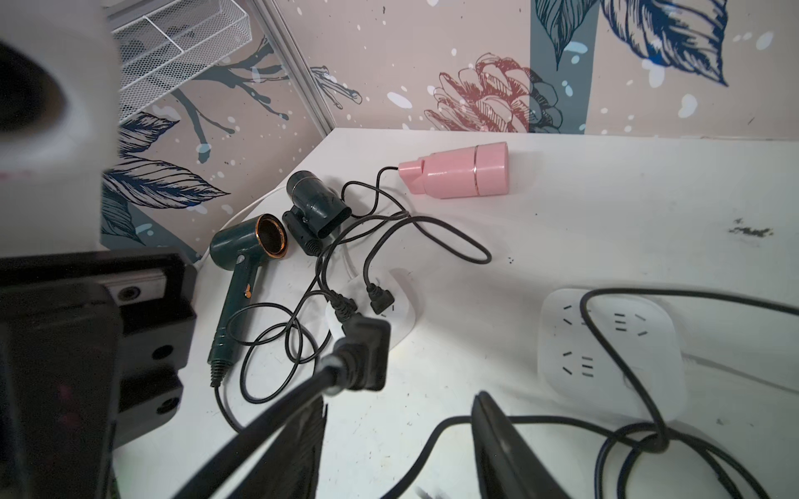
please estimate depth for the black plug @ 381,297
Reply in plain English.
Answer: I'd say 12.6 inches.
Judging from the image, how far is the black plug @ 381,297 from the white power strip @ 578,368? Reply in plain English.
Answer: About 7.7 inches apart.
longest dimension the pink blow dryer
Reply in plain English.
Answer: About 6.2 inches.
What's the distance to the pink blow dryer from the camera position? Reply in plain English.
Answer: Close to 15.4 inches.
